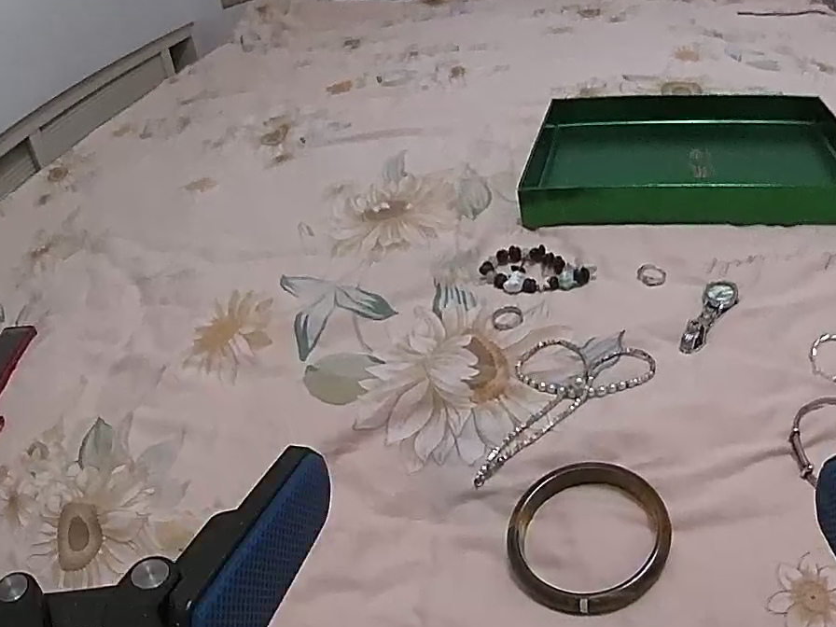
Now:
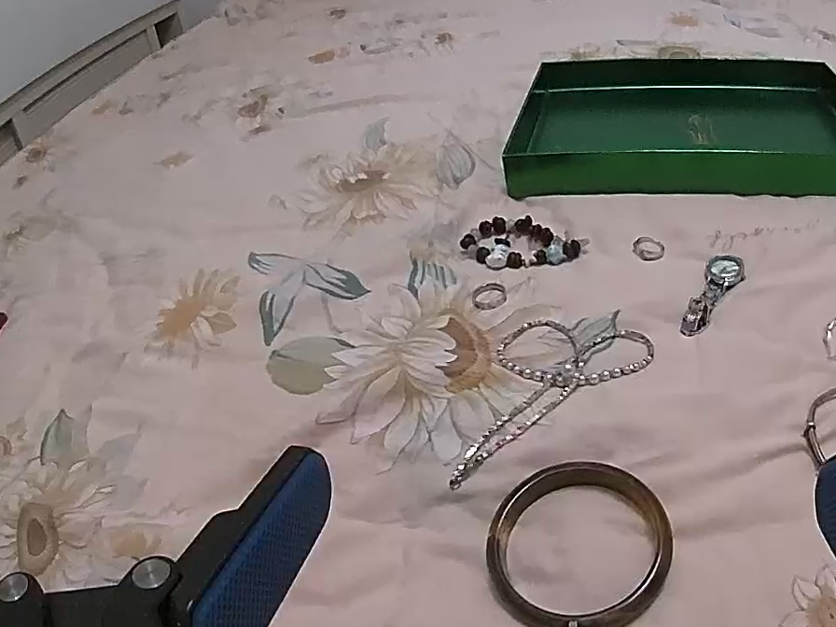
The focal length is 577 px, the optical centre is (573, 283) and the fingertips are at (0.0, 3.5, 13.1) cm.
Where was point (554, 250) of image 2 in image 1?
[566, 277]
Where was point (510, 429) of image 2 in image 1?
[528, 435]
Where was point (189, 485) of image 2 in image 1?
[231, 487]
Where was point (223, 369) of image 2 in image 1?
[260, 382]
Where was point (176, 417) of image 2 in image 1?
[217, 425]
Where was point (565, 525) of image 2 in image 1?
[575, 518]
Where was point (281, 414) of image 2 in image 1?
[319, 422]
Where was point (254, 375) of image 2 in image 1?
[291, 387]
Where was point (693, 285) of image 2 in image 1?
[691, 307]
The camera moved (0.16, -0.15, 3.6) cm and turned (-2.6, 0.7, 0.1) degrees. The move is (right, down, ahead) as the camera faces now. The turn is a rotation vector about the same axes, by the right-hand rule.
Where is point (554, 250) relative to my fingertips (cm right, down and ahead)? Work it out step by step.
Same point in image 1: (566, 277)
Lens distortion: small
Without the rotation = (566, 277) rotated by (2.6, -0.7, -0.1) degrees = (559, 251)
Shift in x = 559 − 554 = 5 px, too small to triangulate
Estimated depth ≈ 36.1 cm
Right of the camera = (x − centre x) × depth / focal length = (554 − 573) × 36.1 / 577 = -1.2 cm
Down from the camera = (y − centre y) × depth / focal length = (250 − 283) × 36.1 / 577 = -2.1 cm
Offset = (right, down, depth) − fingertips = (-1.2, -2.1, 36.1) − (0.0, 3.5, 13.1) = (-1.2, -5.6, 23.0) cm
Between the fingers? no
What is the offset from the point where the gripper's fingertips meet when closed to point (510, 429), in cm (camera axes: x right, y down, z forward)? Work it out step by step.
Same point in image 1: (528, 435)
Lens distortion: small
Without the rotation = (528, 435) rotated by (2.6, -0.7, -0.1) degrees = (522, 408)
Shift in y = 408 − 429 = -21 px
Pixels from centre = 408 − 283 = 125 px
Depth = (focal length × move down − pixels from centre × move ahead) / shift = (577 × (-0.15) − 125 × 3.6) / (-21) = (-86.55 − 450) / (-21) = -536.55 / (-21) = 25.5 cm
Right of the camera = (x − centre x) × depth / focal length = (510 − 573) × 25.5 / 577 = -2.8 cm
Down from the camera = (y − centre y) × depth / focal length = (429 − 283) × 25.5 / 577 = 6.5 cm
Offset = (right, down, depth) − fingertips = (-2.8, 6.5, 25.5) − (0.0, 3.5, 13.1) = (-2.8, 3.0, 12.4) cm
Between the fingers? no
